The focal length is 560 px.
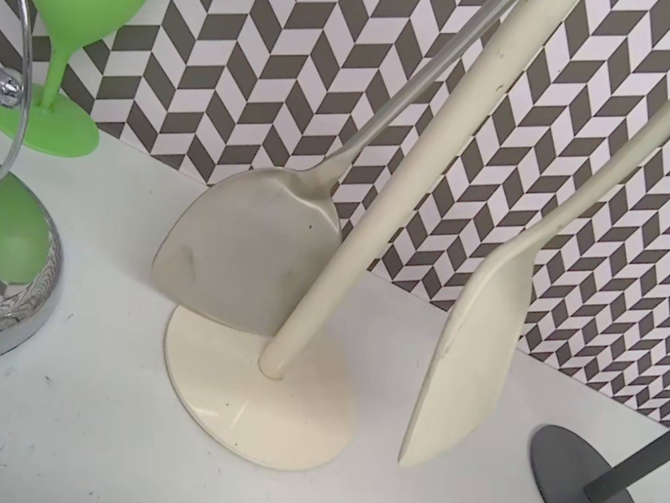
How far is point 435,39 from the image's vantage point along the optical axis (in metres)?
0.450

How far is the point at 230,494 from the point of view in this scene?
0.309 meters

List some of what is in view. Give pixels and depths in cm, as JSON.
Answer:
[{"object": "grey-bladed spatula", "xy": [240, 250], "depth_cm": 33.4}]

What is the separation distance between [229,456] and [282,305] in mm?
94

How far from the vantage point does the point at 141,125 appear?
471 millimetres

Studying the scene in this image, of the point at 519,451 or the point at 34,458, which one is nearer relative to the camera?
the point at 34,458

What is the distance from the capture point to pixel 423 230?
54.3 centimetres

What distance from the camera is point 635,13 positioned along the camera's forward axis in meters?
0.443

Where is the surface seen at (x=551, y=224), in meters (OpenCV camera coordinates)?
(0.088, -0.009, 0.231)

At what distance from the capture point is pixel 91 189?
0.413m

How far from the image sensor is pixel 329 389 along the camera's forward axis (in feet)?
1.335

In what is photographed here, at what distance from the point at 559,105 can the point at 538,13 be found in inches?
10.66

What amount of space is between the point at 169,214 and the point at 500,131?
0.281 metres

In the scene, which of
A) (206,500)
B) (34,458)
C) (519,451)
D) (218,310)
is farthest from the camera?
(519,451)

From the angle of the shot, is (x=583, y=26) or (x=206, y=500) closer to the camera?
(x=206, y=500)

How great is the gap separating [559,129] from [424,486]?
300mm

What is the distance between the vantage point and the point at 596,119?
0.488 meters

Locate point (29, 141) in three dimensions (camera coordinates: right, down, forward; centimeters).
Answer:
(-21.6, -7.0, 40.6)
